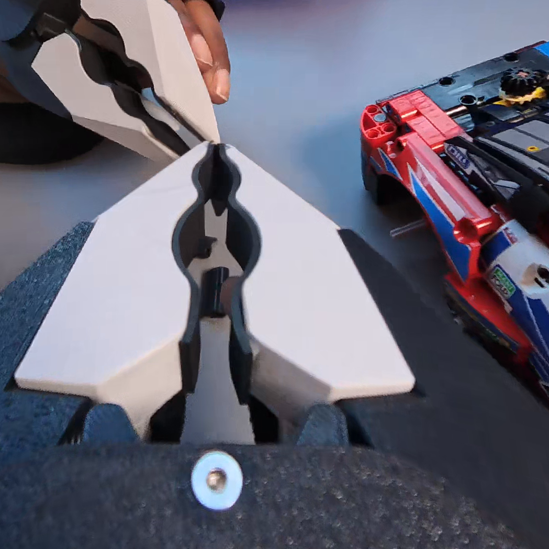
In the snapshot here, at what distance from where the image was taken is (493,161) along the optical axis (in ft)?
0.500

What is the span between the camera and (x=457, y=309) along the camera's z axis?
7.14 inches

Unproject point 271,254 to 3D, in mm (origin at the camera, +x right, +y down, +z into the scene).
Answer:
(-1, -5, 90)

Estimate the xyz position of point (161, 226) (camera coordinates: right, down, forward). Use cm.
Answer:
(-2.6, -1.2, 9.3)

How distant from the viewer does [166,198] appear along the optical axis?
100mm

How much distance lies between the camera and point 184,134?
273 millimetres

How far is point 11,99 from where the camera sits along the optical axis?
298 mm

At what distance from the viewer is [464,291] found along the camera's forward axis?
171mm

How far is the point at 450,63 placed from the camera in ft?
0.881

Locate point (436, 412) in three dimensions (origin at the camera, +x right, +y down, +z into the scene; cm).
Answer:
(2.2, 1.8, 7.0)

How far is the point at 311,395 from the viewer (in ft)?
0.238

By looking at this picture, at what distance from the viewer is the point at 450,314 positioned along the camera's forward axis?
194mm

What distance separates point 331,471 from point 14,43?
219 mm
